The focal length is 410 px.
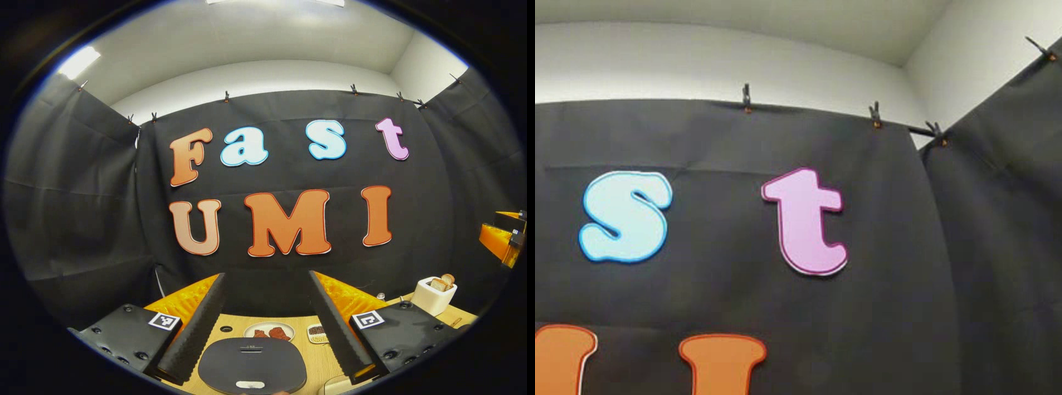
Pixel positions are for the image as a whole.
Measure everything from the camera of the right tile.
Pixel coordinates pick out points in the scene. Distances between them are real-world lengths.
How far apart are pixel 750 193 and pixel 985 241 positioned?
64.6 centimetres

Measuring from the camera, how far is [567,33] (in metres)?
2.37

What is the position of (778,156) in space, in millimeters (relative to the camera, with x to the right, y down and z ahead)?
(-47, -120, 1056)

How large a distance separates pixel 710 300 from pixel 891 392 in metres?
0.45

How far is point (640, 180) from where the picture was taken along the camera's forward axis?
85.1cm

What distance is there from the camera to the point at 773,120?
114.1cm

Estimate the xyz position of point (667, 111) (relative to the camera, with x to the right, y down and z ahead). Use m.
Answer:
(-0.325, -0.271, 1.024)

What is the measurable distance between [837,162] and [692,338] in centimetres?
66.2

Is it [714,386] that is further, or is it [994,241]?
[994,241]

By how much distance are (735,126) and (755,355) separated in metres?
0.67

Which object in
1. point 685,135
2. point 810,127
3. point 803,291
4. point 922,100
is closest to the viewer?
point 803,291

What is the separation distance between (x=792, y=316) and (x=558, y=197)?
0.58m

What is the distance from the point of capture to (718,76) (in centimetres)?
252.1

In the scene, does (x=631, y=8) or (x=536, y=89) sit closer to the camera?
(x=536, y=89)

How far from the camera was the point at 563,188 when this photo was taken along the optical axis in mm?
784

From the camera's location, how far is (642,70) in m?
2.33

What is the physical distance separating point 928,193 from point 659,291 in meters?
0.83

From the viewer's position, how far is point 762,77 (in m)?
2.67

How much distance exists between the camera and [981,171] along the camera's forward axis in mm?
1148

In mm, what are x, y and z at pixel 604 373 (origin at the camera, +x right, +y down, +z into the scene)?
(-343, 359, 603)

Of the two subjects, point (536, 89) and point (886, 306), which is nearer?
point (886, 306)

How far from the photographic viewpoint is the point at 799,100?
2644 millimetres

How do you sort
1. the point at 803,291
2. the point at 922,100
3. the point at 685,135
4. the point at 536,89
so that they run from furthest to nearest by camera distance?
the point at 922,100, the point at 536,89, the point at 685,135, the point at 803,291
